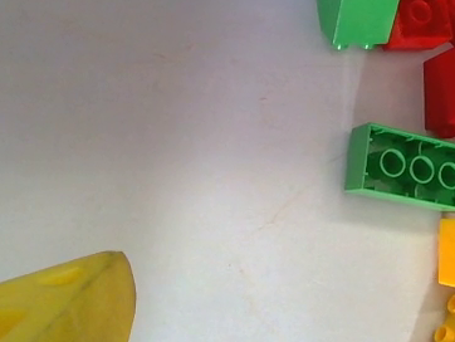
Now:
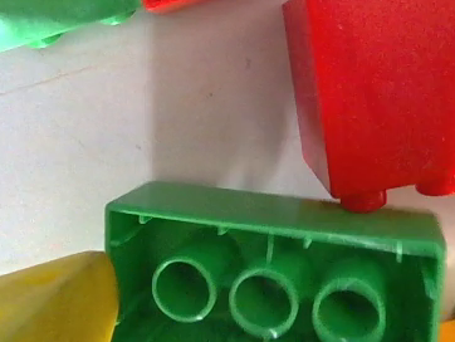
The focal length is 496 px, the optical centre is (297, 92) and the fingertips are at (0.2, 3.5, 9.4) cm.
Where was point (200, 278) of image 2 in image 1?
[398, 159]
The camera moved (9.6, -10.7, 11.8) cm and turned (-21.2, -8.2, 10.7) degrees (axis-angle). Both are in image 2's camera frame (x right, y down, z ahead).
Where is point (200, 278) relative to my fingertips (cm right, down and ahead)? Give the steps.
In image 1: (398, 159)
Lens distortion: small
Without the rotation = (398, 159) rotated by (21.2, 8.2, -10.7) degrees = (473, -56)
Shift in y = -56 − 278 = -334 px
Pixels from centre = -56 − 92 = -148 px
Depth = (focal length × move down − pixels from centre × move ahead) ÷ shift = (496 × (-10.7) − (-148) × 11.8) ÷ (-334) = (-5307.2 − (-1746.4)) ÷ (-334) = -3560.8 ÷ (-334) = 10.7 cm
Right of the camera = (x − centre x) × depth ÷ focal length = (200 − 297) × 10.7 ÷ 496 = -2.1 cm
Down from the camera = (y − centre y) × depth ÷ focal length = (278 − 92) × 10.7 ÷ 496 = 4.0 cm
Offset = (right, down, depth) − fingertips = (-2.1, 4.0, 10.7) − (0.2, 3.5, 9.4) = (-2.3, 0.5, 1.3) cm
Is that point where the fingertips would close? maybe
